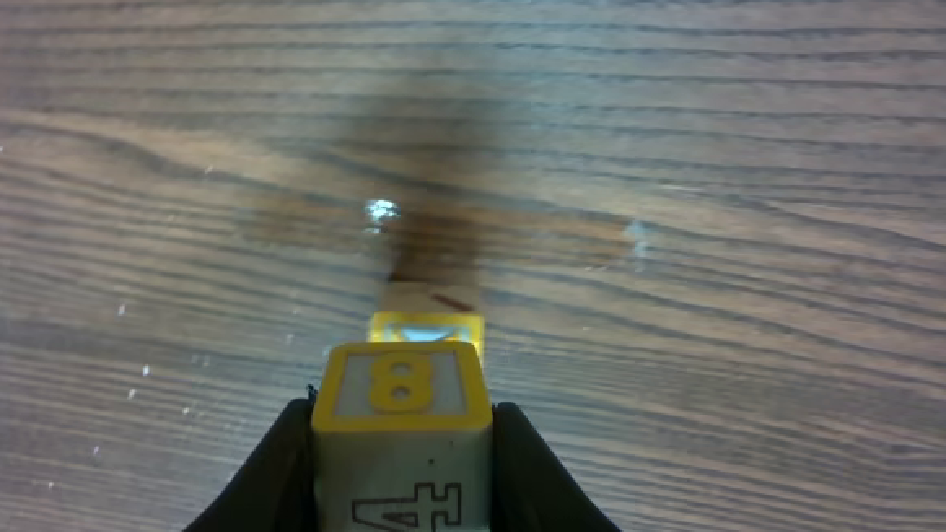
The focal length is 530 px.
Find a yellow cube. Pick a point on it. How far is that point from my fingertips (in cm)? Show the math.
Where the fingertips would meet: at (420, 430), depth ≈ 9.5 cm
Yellow cube: at (402, 409), depth ≈ 8.3 cm
Forward = object depth − fingertip depth = 8.3 − 9.5 = -1.2 cm
Right of the fingertips ≈ -0.3 cm
Down from the fingertips ≈ -0.8 cm
Distance = √(forward² + right² + down²) = √((-1.2)² + (-0.3)² + (-0.8)²) = 1.5 cm
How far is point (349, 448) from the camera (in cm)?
7.9
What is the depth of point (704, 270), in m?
0.164
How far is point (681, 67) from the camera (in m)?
0.155
